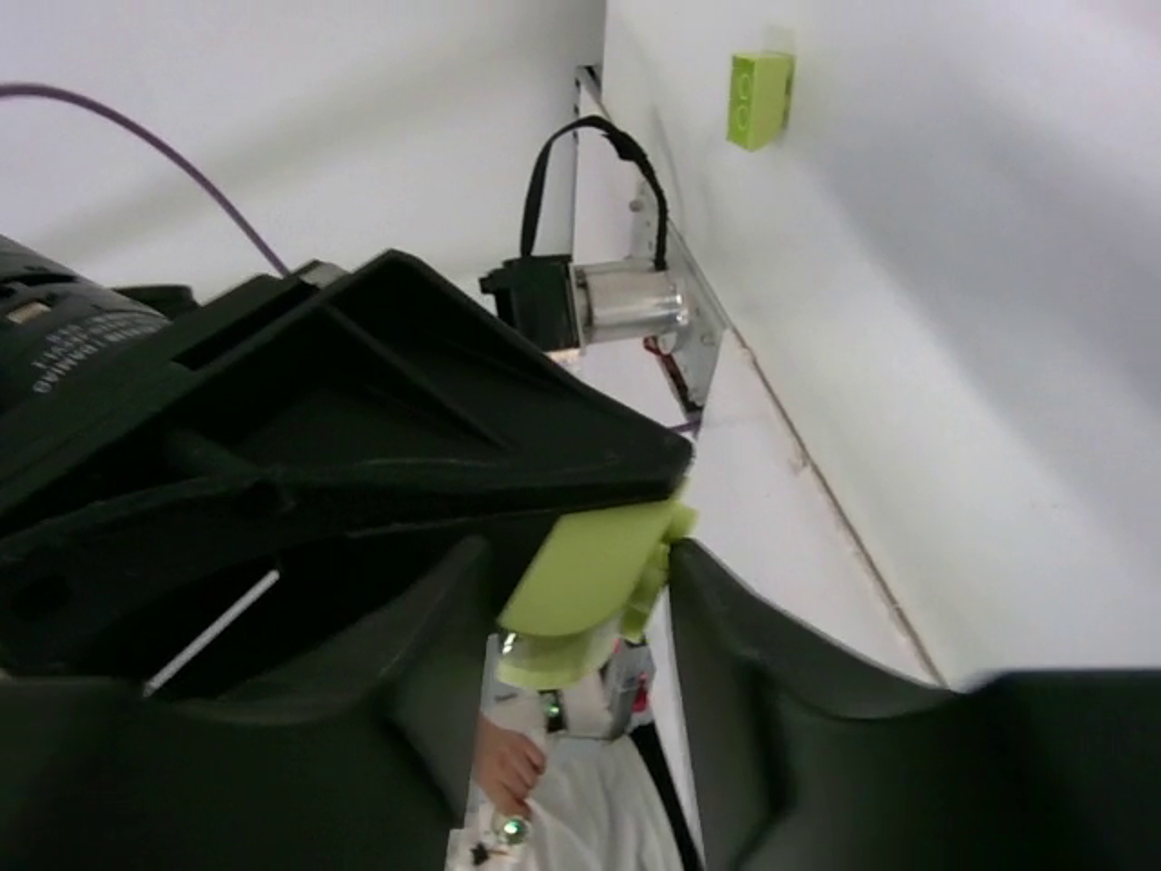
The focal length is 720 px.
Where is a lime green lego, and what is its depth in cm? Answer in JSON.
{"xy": [764, 73], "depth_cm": 37.7}
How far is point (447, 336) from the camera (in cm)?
15.6
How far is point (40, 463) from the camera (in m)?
0.106
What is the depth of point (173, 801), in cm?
3.7
